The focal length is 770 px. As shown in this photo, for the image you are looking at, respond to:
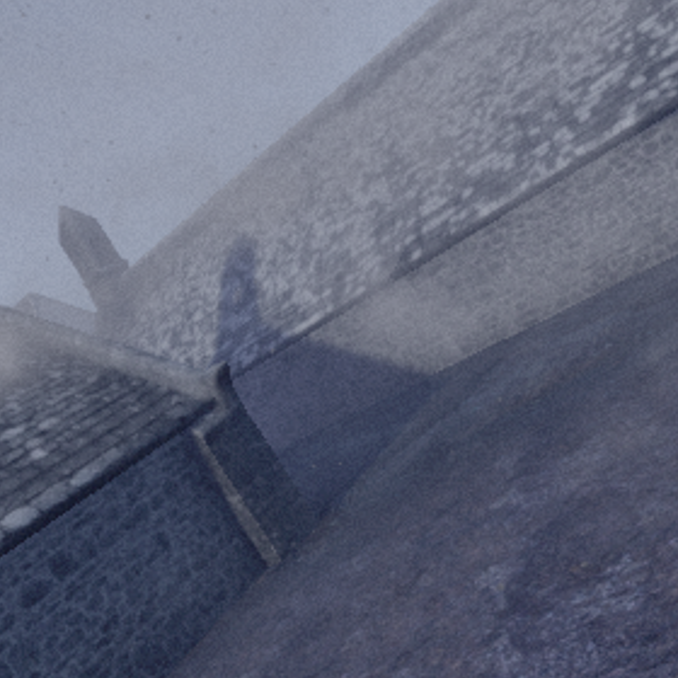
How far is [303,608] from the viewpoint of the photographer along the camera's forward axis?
996cm

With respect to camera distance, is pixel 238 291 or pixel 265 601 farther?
pixel 238 291

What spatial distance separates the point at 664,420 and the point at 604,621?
3734mm

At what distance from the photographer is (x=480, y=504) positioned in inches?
389

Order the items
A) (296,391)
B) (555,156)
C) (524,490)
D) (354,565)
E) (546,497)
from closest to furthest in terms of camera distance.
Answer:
(546,497) → (524,490) → (354,565) → (555,156) → (296,391)

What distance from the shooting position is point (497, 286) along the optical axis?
1965 cm

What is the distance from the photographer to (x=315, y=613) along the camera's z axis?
31.4 ft

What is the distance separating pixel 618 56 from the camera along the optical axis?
18057 mm

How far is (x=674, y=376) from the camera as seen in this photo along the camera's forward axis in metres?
10.3

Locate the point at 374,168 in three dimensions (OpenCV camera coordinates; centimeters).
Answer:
(97, -502, 2342)

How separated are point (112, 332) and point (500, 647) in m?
28.6

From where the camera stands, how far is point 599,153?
17.4 meters

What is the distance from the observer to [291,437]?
964 inches

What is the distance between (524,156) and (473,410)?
7.24m

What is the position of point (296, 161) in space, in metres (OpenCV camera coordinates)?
(-1.56, -6.12, 27.20)

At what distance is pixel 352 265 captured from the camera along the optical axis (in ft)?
72.8

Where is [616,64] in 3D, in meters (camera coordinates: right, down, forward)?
(6.11, -6.08, 18.01)

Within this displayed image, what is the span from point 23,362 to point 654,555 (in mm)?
11074

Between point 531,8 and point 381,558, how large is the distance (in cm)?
1674

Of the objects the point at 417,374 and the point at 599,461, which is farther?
the point at 417,374

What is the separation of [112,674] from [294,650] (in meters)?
2.87

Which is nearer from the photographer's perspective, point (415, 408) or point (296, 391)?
point (415, 408)

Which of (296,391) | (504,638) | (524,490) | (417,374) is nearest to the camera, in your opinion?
(504,638)
